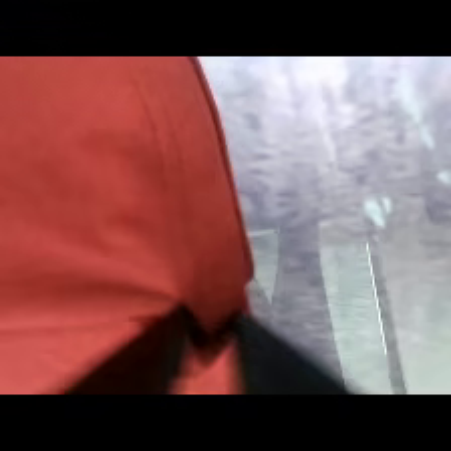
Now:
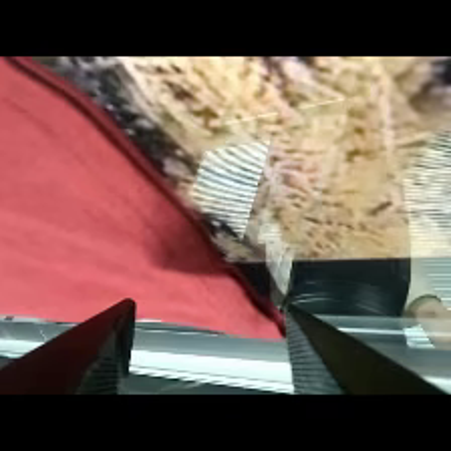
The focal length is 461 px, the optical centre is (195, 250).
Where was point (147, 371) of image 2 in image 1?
out of view
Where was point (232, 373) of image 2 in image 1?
out of view
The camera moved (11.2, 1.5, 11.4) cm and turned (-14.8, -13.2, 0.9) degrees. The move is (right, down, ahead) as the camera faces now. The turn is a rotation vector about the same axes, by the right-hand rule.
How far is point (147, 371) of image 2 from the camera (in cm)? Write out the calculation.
Same point in image 1: out of view, so can't triangulate
Estimated depth ≈ 32.5 cm
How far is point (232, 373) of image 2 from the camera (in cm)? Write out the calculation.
Same point in image 1: out of view, so can't triangulate
Estimated depth ≈ 28.5 cm
